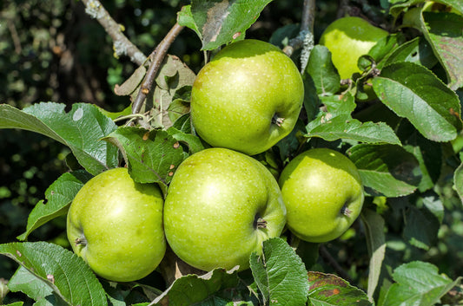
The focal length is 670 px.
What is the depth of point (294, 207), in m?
0.455
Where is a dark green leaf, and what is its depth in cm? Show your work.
Location: (351, 130)
Opposite edges: (311, 126), (396, 136)
Size in the image = √((396 - 311)² + (136 - 126)²) = 86 px
Real size ≈ 5.7 cm
Distance = focal length · real size / size in the image = 670 · 5.7 / 86 = 44.4 cm
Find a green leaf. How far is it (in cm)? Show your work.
Location: (201, 289)
Opposite edges: (152, 302), (238, 283)
Size in the image = √((238 - 152)² + (302 - 283)²) = 88 px
Real size ≈ 5.4 cm
Distance = focal length · real size / size in the image = 670 · 5.4 / 88 = 41.1 cm
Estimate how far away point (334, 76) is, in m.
0.518
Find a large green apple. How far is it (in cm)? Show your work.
Location: (221, 209)
Opposite edges: (181, 258), (260, 163)
Size in the image = √((260 - 181)² + (258 - 163)²) = 124 px
Real size ≈ 7.6 cm
Distance = focal length · real size / size in the image = 670 · 7.6 / 124 = 41.1 cm
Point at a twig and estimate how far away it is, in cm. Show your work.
Location: (155, 66)
Opposite edges: (132, 113), (175, 23)
Size in the image = √((175 - 132)² + (113 - 23)²) = 100 px
Real size ≈ 7.1 cm
Distance = focal length · real size / size in the image = 670 · 7.1 / 100 = 47.6 cm
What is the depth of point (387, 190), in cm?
49.4
